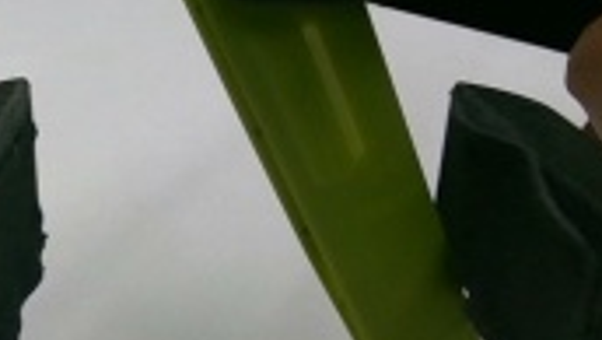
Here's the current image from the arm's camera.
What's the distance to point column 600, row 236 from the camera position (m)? Approx. 0.08 m
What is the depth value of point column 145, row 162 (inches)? Approx. 13 in
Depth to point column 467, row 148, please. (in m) Approx. 0.10 m
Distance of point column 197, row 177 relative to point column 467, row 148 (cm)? Approx. 23 cm
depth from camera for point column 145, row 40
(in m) Approx. 0.42 m
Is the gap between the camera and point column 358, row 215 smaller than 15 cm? Yep
